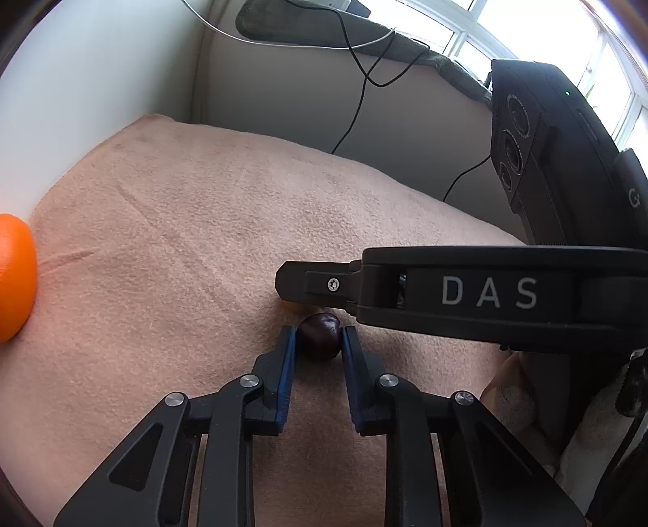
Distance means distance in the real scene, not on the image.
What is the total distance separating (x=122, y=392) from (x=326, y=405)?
0.316 ft

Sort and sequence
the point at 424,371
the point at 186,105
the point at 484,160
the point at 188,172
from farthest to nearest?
the point at 484,160, the point at 186,105, the point at 188,172, the point at 424,371

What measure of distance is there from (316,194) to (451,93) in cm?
32.2

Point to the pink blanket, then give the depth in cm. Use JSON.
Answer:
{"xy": [182, 251], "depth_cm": 12.9}

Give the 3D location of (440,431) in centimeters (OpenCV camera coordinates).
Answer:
(4.0, 5.4, 6.2)

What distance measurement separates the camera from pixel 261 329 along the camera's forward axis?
120 millimetres

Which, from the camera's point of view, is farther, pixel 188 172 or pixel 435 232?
pixel 435 232

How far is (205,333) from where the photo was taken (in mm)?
108

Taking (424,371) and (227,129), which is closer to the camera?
(424,371)

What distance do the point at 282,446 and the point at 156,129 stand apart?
29.8 cm

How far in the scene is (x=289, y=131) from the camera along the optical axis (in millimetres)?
359

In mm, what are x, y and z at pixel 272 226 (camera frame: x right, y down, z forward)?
(-31, -29, 165)

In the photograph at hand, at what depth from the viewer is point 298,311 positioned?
133 mm

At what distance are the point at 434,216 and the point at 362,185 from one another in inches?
3.73

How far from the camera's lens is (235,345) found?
11.0 centimetres

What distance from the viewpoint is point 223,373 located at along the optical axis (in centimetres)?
10.0

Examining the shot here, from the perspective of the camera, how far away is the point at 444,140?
1.145 feet

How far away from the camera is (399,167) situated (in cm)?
39.8
